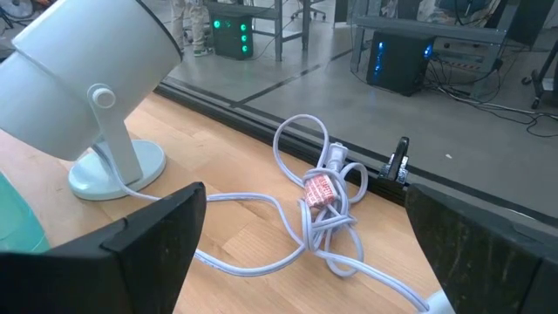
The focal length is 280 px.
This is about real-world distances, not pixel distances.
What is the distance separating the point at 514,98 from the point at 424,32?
95.4 centimetres

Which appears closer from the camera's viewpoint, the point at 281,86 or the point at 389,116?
the point at 389,116

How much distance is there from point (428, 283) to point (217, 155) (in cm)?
25.6

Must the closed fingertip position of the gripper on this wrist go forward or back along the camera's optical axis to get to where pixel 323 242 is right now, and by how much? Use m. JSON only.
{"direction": "forward", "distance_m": 0.131}

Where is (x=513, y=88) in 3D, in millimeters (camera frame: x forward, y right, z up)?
(2553, 2138, 632)

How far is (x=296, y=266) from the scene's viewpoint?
22.9 cm

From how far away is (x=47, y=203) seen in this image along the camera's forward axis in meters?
0.289

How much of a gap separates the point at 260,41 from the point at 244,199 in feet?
11.809

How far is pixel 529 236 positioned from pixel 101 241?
9.9 cm

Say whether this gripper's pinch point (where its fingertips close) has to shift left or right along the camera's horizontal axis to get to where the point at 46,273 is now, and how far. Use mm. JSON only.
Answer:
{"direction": "left", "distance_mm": 48}

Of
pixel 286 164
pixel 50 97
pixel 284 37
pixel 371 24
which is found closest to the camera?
pixel 50 97

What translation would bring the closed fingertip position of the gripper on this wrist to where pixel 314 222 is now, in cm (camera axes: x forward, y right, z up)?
(10.6, 1.6, -3.1)

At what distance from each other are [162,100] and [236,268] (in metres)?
0.371

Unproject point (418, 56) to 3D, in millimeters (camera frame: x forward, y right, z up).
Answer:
(2390, 1178, 863)

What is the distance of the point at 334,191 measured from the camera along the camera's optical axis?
0.235m

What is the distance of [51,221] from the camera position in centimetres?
26.9

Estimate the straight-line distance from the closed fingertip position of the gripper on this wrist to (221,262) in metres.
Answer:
0.137

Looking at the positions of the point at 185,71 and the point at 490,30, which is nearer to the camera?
the point at 490,30

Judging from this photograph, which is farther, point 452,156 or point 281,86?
point 281,86

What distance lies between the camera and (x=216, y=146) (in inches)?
14.55

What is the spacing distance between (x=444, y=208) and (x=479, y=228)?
0.013 m

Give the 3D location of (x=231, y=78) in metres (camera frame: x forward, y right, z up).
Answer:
(2.922, -0.493, 0.815)

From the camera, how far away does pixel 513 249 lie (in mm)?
61

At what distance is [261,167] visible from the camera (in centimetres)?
33.5

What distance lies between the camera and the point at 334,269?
0.221 meters

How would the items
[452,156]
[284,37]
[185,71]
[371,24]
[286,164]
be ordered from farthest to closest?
[284,37], [185,71], [371,24], [452,156], [286,164]

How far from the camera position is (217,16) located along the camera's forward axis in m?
3.283
